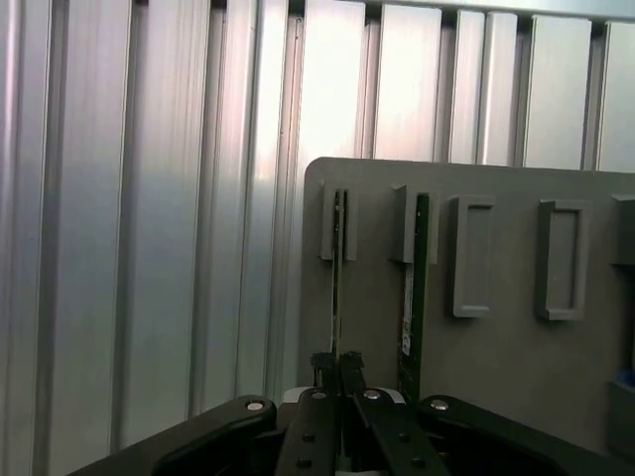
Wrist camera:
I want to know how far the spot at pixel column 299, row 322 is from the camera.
approximately 201 mm
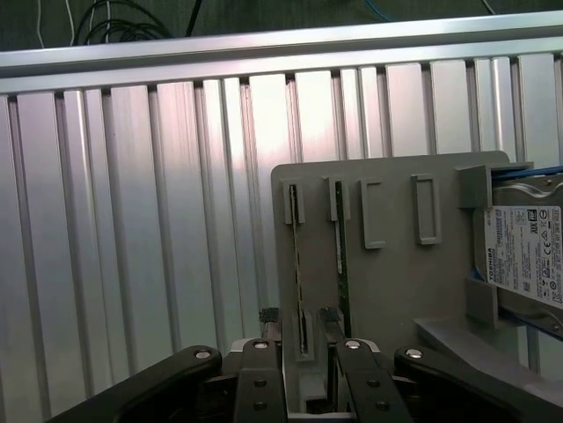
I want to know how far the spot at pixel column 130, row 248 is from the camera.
approximately 297 mm
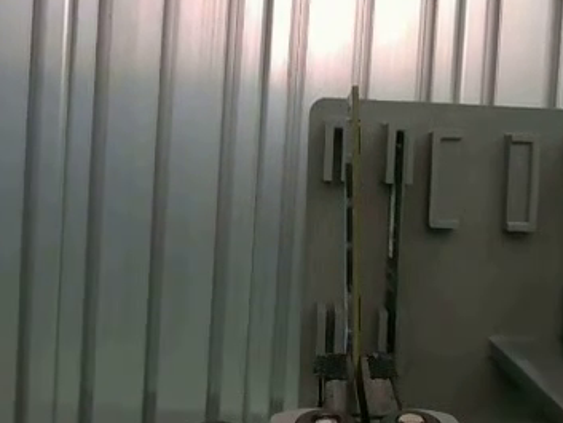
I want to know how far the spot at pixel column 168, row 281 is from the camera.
approximately 396 mm
